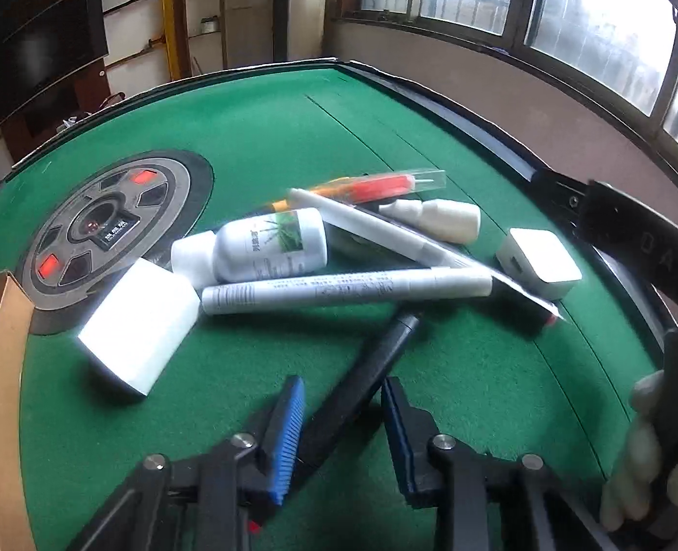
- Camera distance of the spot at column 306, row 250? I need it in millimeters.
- 142 mm
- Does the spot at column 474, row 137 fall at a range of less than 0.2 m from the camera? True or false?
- false
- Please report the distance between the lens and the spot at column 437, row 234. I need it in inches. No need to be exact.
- 7 in
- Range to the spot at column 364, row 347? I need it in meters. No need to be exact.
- 0.14 m
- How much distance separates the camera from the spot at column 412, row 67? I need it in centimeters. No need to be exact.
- 116 cm
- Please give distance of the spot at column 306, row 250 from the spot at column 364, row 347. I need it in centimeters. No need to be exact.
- 5 cm
